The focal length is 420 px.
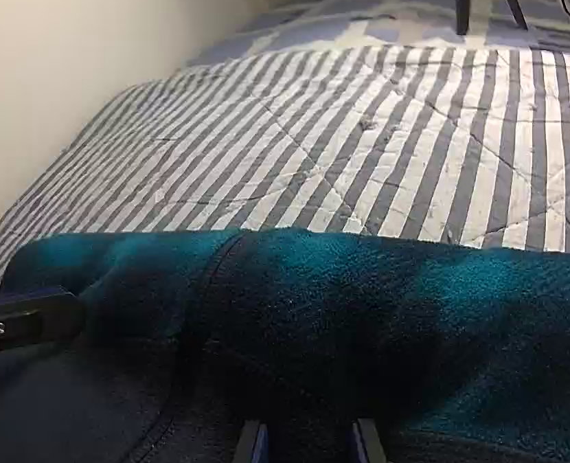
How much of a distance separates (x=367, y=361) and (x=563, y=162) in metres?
0.199

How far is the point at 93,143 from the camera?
473 mm

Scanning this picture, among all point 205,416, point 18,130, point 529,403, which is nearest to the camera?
point 529,403

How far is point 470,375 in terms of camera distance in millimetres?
102

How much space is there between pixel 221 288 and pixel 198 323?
0.013m

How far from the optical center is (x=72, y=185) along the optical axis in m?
0.402

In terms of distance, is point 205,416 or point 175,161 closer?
point 205,416

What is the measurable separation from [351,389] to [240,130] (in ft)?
0.921

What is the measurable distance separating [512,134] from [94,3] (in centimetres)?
56.3

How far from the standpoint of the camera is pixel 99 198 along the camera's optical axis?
348 millimetres

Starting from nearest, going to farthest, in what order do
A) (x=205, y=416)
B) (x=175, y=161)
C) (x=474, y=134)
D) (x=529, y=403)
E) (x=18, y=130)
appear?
(x=529, y=403) → (x=205, y=416) → (x=474, y=134) → (x=175, y=161) → (x=18, y=130)

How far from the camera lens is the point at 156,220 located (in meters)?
0.288

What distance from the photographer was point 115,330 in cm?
14.3

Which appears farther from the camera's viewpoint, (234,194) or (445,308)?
(234,194)

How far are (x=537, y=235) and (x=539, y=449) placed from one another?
126 mm

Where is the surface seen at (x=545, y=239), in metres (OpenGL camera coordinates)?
(0.127, 0.002, -0.180)

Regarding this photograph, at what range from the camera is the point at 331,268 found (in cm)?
12.2

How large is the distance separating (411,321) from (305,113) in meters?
0.262

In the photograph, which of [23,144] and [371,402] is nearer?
[371,402]

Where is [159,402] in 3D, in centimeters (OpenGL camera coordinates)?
(-4.1, -5.4, -12.4)

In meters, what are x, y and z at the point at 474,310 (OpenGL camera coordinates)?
(0.052, -0.020, -0.106)

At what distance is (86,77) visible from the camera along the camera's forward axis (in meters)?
0.525

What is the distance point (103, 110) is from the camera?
1.801 feet
